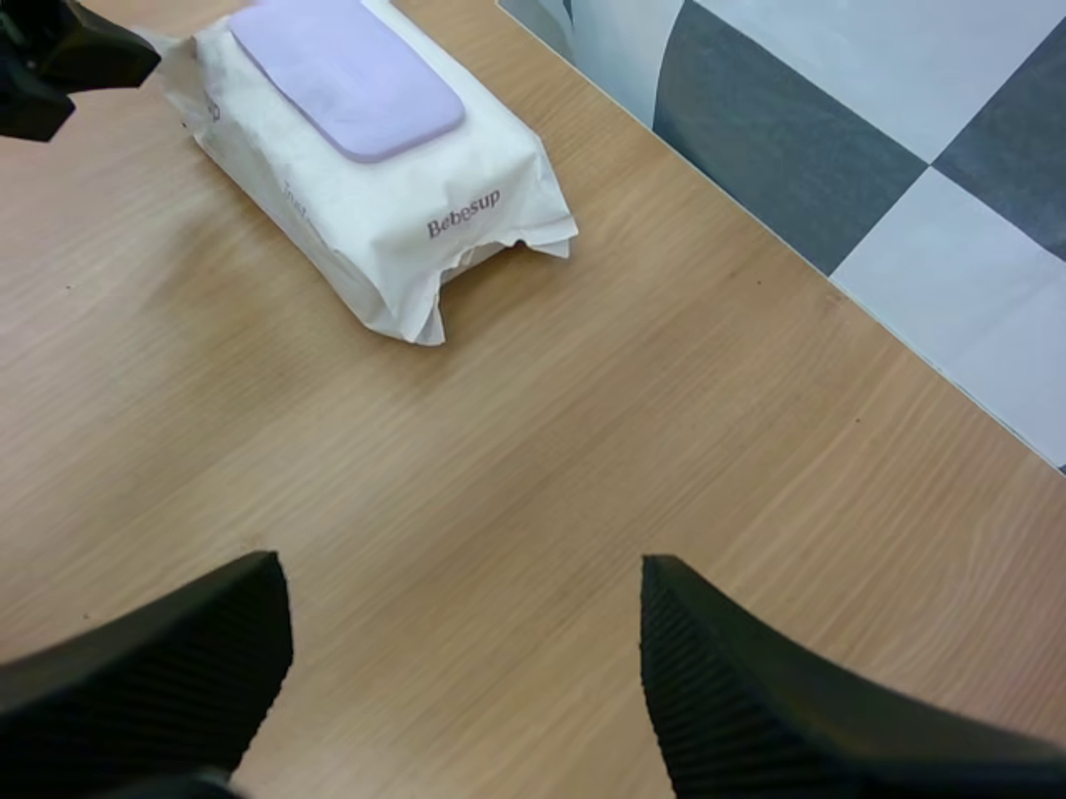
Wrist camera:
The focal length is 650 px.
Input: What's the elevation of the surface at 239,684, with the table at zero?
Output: Its height is 0.18m.
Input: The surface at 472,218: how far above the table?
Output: Its height is 0.05m.
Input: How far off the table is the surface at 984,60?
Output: Its height is 0.12m.
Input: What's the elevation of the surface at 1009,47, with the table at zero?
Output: Its height is 0.13m.
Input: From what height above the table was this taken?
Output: It's 0.29m up.
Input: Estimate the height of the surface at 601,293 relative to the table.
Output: Its height is 0.00m.
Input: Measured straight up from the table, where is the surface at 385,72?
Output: Its height is 0.08m.
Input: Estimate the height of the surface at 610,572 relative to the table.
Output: Its height is 0.00m.
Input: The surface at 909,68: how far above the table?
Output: Its height is 0.10m.
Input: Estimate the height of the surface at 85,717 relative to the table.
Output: Its height is 0.21m.
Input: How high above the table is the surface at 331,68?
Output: It's 0.08m up.
